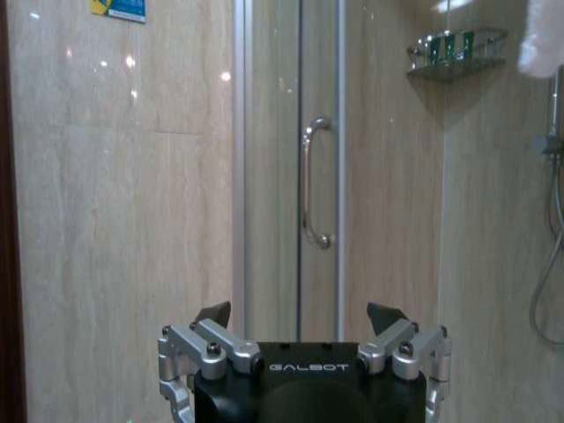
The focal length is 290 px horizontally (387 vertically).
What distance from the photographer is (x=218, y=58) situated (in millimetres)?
802

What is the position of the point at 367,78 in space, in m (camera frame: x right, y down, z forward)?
(0.283, -0.359, 1.001)

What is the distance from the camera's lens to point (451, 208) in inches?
43.69

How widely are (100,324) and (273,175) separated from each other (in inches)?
21.50

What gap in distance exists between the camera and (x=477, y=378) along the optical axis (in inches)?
39.80

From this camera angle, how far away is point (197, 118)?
0.788 m

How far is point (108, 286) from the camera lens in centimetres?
72.6

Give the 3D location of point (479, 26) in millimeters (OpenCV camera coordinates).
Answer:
(676, -498, 1007)

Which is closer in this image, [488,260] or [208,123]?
[208,123]

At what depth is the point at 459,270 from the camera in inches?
42.36

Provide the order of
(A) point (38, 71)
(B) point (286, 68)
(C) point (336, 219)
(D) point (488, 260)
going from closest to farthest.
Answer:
(C) point (336, 219)
(A) point (38, 71)
(B) point (286, 68)
(D) point (488, 260)

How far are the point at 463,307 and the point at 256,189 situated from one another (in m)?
0.837

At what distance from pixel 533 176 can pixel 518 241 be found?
15.3 cm

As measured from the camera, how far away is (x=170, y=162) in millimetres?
766

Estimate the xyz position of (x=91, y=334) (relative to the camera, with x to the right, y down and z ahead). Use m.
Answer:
(-0.493, 0.224, 0.716)

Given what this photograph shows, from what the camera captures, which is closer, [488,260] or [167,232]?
[167,232]

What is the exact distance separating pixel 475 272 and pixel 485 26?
642 mm

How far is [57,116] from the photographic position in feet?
2.202

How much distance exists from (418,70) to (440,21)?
0.191 m

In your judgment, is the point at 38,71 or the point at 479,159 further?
the point at 479,159

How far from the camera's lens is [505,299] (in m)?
0.930

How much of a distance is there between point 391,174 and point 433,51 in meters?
0.367

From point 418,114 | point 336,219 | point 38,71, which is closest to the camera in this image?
point 336,219
